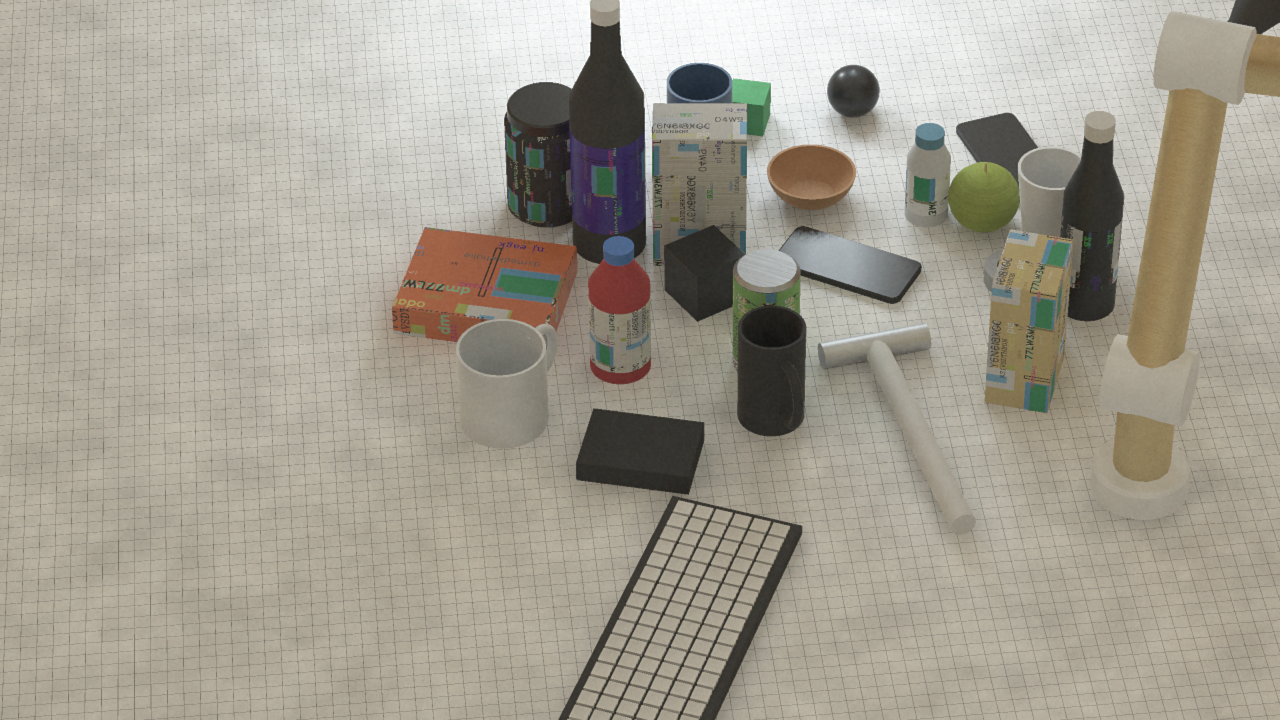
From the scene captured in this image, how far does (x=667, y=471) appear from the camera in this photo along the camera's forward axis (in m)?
3.721

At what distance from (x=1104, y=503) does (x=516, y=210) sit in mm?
723

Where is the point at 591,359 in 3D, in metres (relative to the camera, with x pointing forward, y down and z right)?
(3.859, -0.001, -0.048)

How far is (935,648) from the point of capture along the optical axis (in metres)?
3.570

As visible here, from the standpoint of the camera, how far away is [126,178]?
13.496ft

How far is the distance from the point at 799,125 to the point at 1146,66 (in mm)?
394

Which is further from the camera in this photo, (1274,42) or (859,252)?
(859,252)

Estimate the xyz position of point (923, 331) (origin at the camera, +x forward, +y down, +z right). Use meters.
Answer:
(3.872, -0.028, 0.282)

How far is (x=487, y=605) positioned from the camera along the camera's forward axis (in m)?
3.619

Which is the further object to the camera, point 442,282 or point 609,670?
point 442,282

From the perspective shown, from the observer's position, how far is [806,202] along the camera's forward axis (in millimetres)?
4026

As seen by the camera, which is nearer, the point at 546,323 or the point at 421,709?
the point at 421,709

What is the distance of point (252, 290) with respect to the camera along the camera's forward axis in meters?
3.971

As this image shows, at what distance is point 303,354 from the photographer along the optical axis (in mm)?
3894

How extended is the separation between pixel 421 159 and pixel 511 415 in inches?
18.62

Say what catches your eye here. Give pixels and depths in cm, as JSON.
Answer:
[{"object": "mug", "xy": [771, 370], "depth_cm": 373.8}, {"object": "keyboard", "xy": [685, 616], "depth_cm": 358.1}]

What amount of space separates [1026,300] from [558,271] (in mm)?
497

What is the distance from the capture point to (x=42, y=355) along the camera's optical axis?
389.7 centimetres
